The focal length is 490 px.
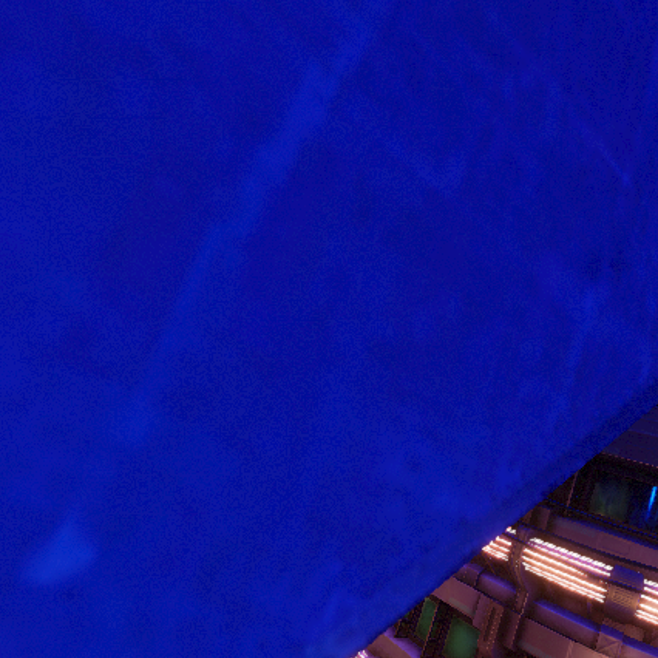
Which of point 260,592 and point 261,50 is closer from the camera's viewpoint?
point 260,592

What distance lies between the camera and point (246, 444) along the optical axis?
1.86 ft

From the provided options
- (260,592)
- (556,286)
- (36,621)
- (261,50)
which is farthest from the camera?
(556,286)

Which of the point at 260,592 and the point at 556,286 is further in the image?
the point at 556,286

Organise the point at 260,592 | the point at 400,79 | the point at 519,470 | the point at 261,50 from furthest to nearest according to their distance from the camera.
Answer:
the point at 519,470
the point at 400,79
the point at 261,50
the point at 260,592

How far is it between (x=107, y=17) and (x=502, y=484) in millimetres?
773

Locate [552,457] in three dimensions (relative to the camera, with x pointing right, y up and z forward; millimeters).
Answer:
(400, -231, 829)

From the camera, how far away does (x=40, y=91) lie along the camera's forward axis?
0.50 meters

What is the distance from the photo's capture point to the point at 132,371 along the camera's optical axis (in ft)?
1.69

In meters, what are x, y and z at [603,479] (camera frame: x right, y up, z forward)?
(6.59, -3.62, 10.97)

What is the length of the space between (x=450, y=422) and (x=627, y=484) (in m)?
12.4

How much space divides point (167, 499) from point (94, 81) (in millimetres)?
414

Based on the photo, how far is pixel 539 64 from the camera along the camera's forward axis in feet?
2.74

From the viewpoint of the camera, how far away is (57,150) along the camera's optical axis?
0.50m

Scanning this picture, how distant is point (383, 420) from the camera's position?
66cm

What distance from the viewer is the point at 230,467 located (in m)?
0.56

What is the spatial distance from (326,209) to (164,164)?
187mm

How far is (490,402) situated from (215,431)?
435 mm

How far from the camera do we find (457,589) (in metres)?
11.9

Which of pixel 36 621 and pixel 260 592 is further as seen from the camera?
pixel 260 592

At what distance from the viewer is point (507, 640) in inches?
395

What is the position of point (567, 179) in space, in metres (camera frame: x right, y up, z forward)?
(0.42, 0.26, 0.87)

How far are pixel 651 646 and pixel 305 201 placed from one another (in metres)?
12.5
